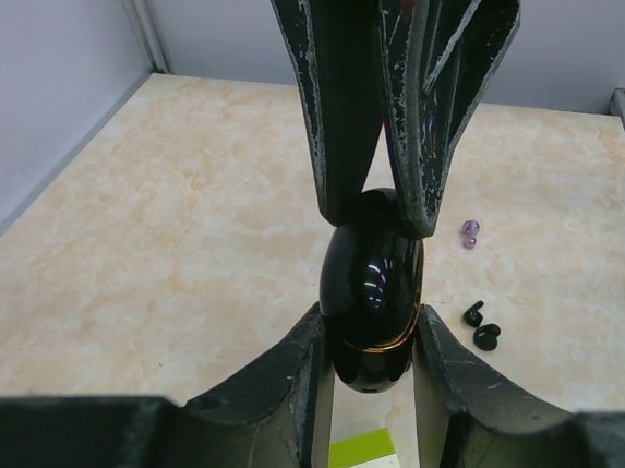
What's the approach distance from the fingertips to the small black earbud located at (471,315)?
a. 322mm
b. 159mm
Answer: b
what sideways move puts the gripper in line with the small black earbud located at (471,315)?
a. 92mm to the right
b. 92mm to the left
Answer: a
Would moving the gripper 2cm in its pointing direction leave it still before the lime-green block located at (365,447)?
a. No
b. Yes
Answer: b
